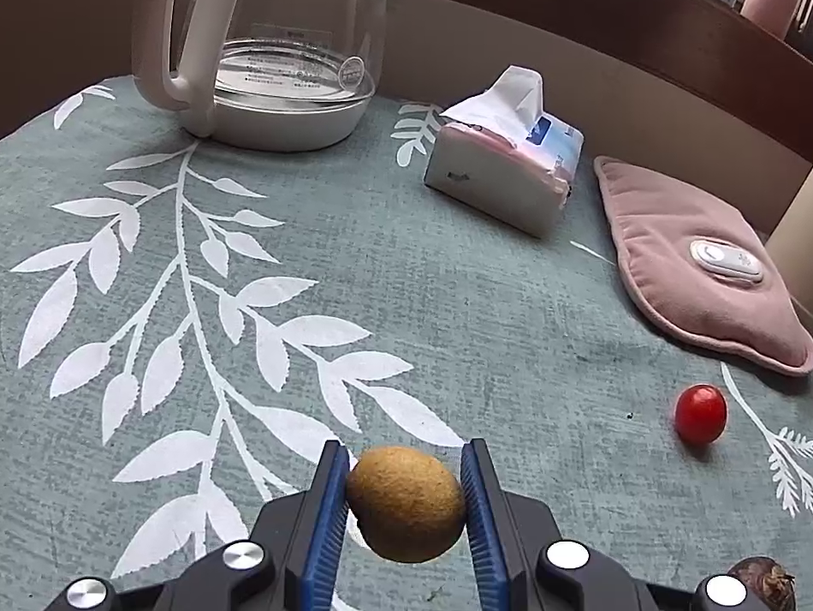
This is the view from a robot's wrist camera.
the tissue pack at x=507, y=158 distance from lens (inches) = 12.6
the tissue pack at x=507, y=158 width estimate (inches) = 3.8
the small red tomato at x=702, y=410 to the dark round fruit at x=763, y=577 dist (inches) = 3.6
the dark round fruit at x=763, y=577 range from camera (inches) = 6.1
